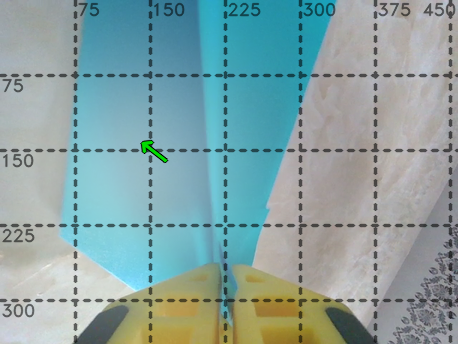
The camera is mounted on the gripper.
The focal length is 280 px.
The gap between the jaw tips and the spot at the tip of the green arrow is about 51 millimetres.
